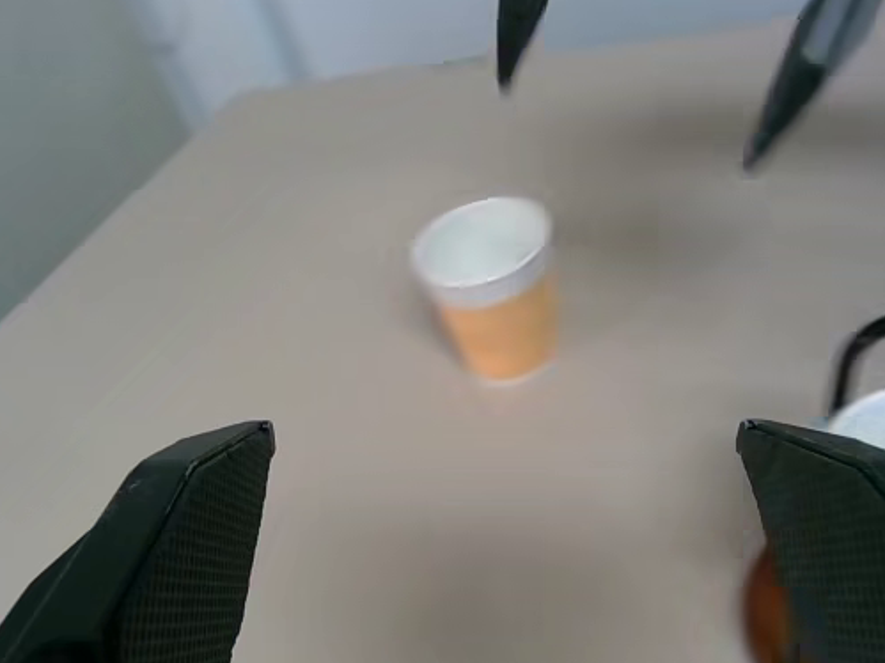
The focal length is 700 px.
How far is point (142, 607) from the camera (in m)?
0.06
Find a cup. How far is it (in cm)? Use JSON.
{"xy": [485, 256], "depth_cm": 35.8}
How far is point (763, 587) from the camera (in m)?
0.27
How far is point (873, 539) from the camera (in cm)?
7.2
